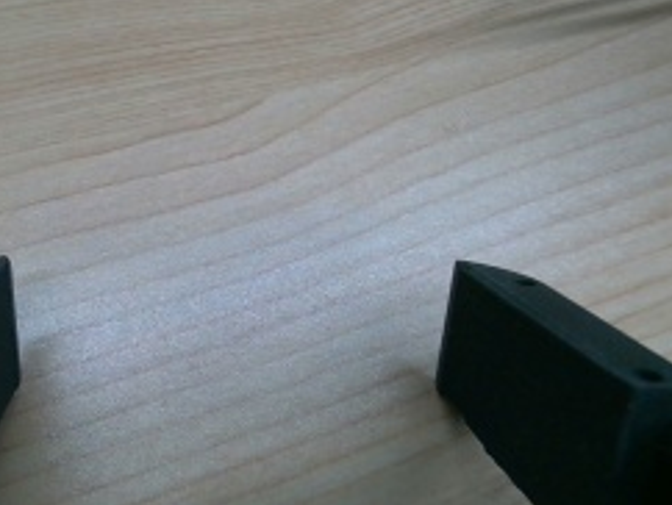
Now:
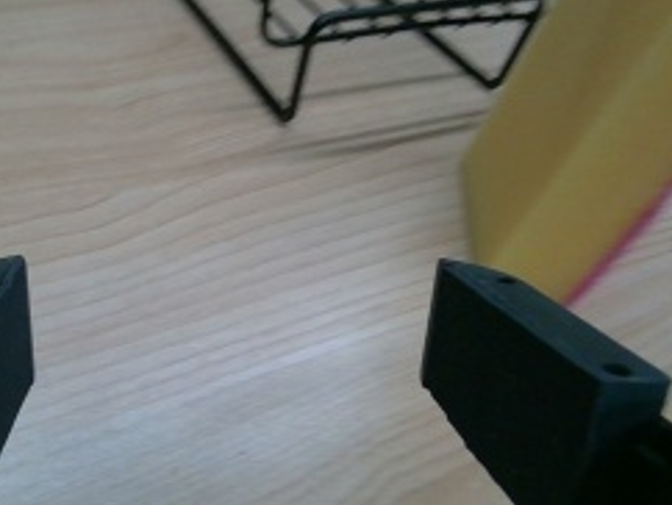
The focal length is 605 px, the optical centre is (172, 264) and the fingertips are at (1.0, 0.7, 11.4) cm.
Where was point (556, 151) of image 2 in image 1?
out of view
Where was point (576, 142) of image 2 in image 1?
out of view
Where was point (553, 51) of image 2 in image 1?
out of view
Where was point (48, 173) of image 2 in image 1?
[163, 66]
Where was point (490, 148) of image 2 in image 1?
out of view
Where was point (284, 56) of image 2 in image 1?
out of view
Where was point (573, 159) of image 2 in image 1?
out of view
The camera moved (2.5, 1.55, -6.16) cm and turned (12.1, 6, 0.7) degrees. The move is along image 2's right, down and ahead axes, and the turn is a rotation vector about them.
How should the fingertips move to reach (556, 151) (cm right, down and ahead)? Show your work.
Match in image 1: out of view, so can't triangulate
Depth by eye ≈ 16.1 cm
Right of the camera = (x - centre x) × depth / focal length = (556 - 172) × 16.1 / 605 = 10.2 cm
Down from the camera = (y - centre y) × depth / focal length = (151 - 264) × 16.1 / 605 = -3.0 cm
From the fingertips = (right, down, depth) - fingertips = (10.2, -3.0, 16.1) - (1.0, 0.7, 11.4) = (9.2, -3.7, 4.7) cm
Between the fingers? no
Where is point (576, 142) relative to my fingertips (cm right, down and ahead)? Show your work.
Match in image 1: out of view, so can't triangulate
Depth by eye ≈ 15.4 cm
Right of the camera = (x - centre x) × depth / focal length = (576 - 172) × 15.4 / 605 = 10.3 cm
Down from the camera = (y - centre y) × depth / focal length = (142 - 264) × 15.4 / 605 = -3.1 cm
From the fingertips = (right, down, depth) - fingertips = (10.3, -3.1, 15.4) - (1.0, 0.7, 11.4) = (9.3, -3.8, 4.0) cm
Between the fingers? no
